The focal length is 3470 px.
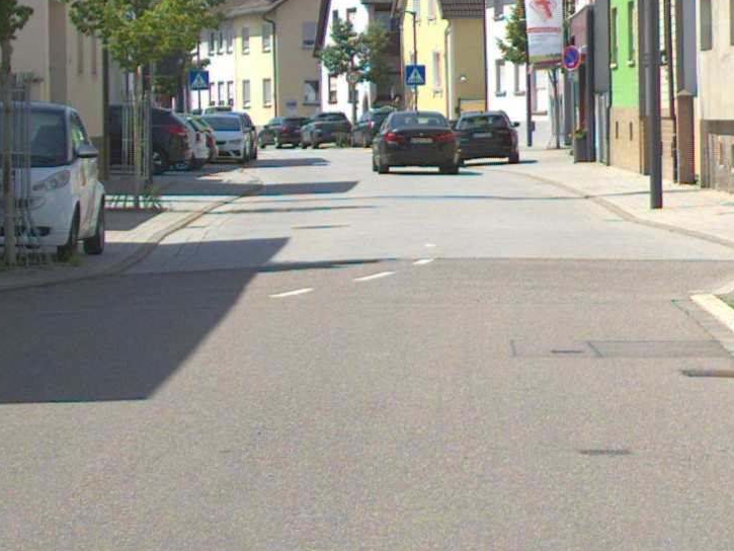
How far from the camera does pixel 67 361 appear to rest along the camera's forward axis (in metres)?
21.2

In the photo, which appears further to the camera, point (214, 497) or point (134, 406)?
point (134, 406)

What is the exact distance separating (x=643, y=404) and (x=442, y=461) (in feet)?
9.97

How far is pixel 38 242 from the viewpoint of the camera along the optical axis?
1296 inches

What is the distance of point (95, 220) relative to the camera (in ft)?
111

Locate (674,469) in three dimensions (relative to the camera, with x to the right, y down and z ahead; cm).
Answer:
(131, 82, 1477)

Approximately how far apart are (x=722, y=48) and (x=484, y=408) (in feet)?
152

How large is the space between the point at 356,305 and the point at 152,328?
8.48 feet

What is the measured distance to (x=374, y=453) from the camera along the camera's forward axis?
15330mm

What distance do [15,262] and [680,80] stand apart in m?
42.4

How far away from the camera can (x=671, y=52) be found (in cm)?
7335

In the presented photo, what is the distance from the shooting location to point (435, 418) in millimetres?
17029

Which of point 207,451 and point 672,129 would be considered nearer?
point 207,451

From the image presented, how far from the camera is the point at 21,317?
25.9 metres

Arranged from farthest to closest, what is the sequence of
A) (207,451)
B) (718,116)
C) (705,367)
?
(718,116), (705,367), (207,451)

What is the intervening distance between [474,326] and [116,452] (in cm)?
846

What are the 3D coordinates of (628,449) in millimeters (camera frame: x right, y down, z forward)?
(1161, 769, 15448)

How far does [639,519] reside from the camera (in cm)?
1280

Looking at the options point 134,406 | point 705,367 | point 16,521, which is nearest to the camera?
point 16,521

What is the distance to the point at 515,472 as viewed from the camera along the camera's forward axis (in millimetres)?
14487

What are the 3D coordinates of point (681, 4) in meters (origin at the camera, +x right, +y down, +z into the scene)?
(6.67, -5.70, 73.20)

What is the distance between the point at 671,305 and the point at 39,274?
7.35 metres

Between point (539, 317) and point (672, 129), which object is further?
point (672, 129)
